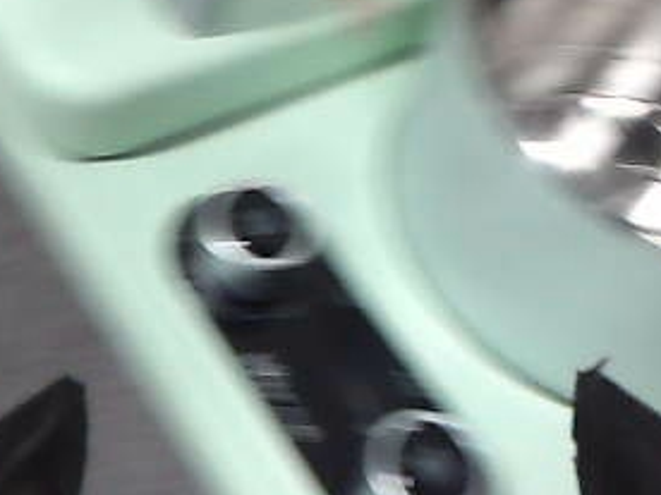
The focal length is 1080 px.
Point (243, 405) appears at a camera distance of 31 cm.
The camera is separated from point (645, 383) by 33 cm.
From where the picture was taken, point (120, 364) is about 37 cm away.
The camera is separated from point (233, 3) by 34 cm.
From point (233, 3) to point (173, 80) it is 3 cm.
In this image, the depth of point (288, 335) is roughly 33 cm.
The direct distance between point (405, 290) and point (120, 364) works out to 10 cm.
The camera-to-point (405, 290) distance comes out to 35 cm.
